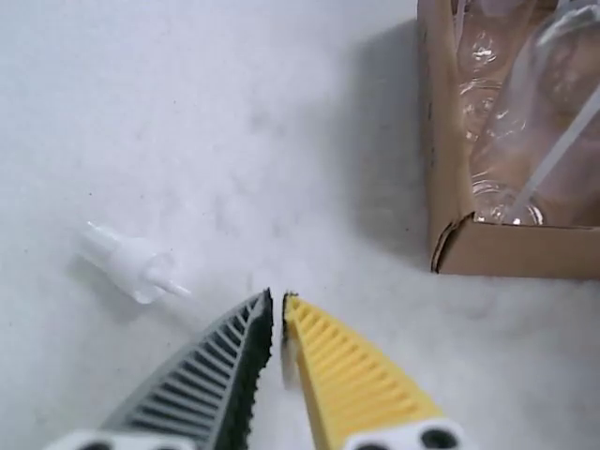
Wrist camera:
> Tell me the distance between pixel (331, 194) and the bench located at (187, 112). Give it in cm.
Estimated: 9.0 cm.
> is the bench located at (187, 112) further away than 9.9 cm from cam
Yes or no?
yes
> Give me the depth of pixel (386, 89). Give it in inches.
8.8 in from the camera.
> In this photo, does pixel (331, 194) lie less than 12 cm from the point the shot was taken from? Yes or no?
no
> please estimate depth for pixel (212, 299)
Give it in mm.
It's roughly 184 mm from the lens.
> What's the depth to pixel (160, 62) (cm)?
Looks like 24.1 cm.
